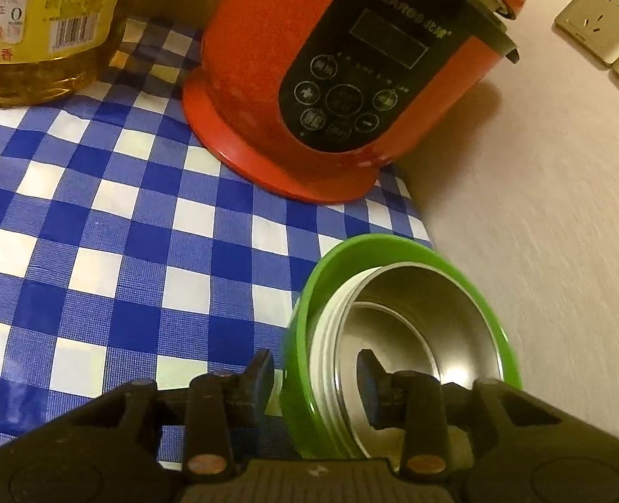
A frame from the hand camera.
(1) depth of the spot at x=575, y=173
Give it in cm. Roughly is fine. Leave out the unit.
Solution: 24
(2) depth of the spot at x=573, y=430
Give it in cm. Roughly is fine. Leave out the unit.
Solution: 6
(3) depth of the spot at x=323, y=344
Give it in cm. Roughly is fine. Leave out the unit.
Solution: 14
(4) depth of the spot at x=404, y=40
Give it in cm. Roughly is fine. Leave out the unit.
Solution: 18
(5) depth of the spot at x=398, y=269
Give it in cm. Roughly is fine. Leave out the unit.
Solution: 18
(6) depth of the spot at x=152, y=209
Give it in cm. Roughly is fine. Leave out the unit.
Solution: 22
